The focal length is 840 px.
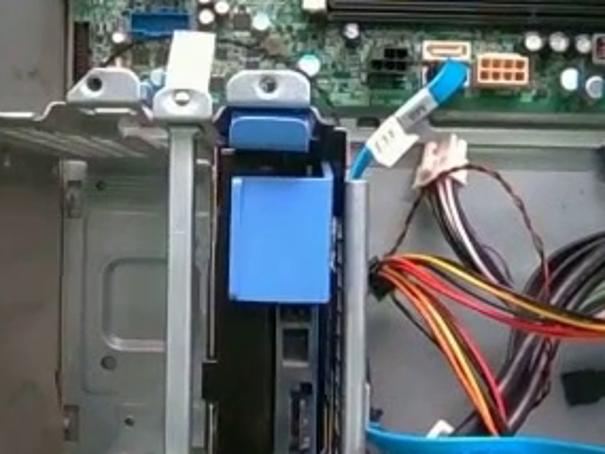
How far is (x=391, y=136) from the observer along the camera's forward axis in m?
0.27

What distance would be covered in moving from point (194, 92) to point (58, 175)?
0.16 meters

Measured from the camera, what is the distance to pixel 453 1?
0.31 metres

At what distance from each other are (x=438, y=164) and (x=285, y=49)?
0.07m

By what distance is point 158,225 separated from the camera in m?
0.33

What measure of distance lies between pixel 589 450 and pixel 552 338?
0.08 meters

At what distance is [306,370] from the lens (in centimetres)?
18.1

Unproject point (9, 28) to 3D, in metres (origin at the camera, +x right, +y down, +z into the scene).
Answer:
(-0.088, -0.060, 0.249)

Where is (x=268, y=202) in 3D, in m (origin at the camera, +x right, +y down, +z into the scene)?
(-0.007, -0.005, 0.174)

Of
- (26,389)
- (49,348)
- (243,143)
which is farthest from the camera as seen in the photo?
(49,348)

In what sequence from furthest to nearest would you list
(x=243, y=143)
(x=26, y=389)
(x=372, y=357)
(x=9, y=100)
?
(x=372, y=357), (x=26, y=389), (x=9, y=100), (x=243, y=143)

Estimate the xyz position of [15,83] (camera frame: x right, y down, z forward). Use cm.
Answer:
(-8.8, -4.4, 25.3)

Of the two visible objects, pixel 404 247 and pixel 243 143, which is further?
pixel 404 247

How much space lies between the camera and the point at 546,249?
32.8cm

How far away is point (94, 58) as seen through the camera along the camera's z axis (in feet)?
1.01

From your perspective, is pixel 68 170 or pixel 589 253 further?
pixel 68 170

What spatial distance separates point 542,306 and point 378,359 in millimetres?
85

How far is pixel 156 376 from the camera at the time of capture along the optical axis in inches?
12.93

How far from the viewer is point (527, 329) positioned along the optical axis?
0.26 meters

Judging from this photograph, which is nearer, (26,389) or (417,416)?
(26,389)

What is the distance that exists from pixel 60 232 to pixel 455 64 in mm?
160

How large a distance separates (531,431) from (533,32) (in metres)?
0.15

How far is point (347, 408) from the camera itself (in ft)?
0.61
